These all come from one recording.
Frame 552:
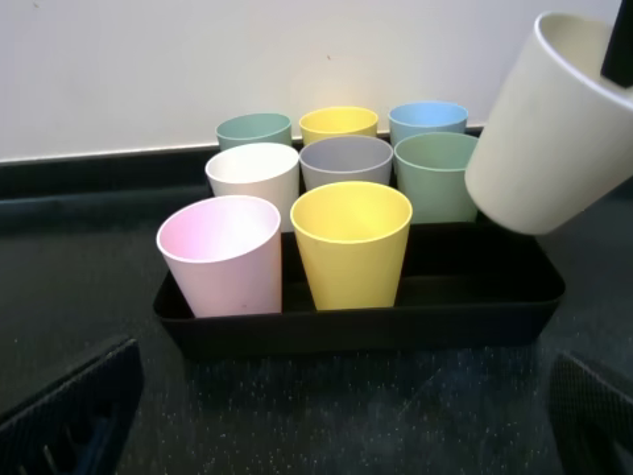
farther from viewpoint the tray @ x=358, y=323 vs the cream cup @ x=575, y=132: tray
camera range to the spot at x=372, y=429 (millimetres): 237
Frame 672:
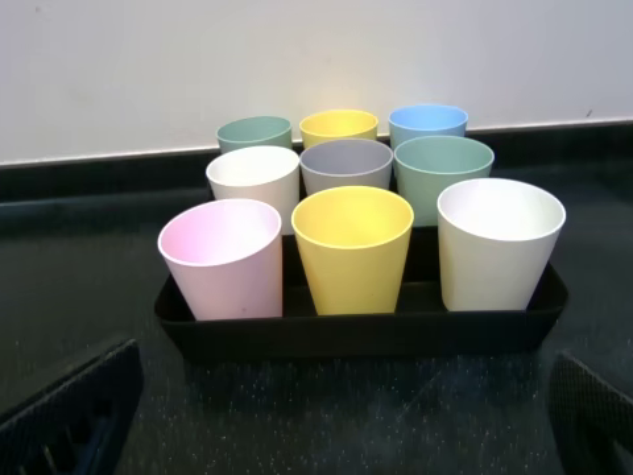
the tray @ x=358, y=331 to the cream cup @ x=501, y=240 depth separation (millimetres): 38
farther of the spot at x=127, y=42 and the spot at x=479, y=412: spot at x=127, y=42
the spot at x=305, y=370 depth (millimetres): 279
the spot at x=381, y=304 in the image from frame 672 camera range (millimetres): 270
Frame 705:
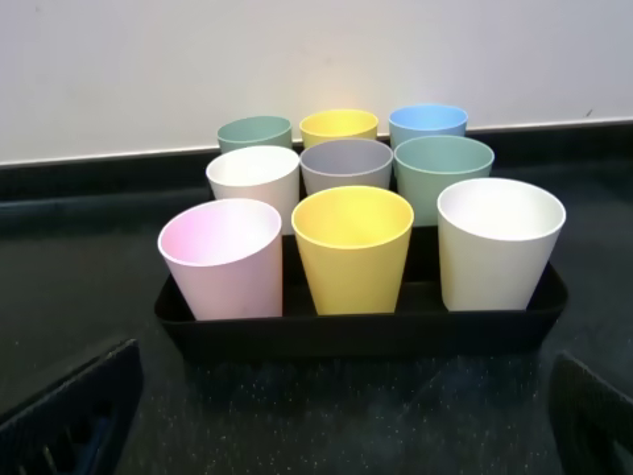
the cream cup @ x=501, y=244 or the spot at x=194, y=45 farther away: spot at x=194, y=45
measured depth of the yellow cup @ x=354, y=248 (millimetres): 234
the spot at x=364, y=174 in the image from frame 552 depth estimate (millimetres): 313
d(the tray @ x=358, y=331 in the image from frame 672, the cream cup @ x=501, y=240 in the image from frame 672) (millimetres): 99
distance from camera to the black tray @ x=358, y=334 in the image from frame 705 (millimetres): 264
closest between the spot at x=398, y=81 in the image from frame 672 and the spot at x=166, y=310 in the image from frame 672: spot at x=166, y=310 in the image from frame 672
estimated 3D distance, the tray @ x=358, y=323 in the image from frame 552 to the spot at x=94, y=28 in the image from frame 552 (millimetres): 403
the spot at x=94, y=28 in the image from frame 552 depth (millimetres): 433
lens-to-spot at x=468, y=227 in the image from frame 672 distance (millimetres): 279
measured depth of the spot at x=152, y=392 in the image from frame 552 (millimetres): 271
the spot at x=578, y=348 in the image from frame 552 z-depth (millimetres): 271
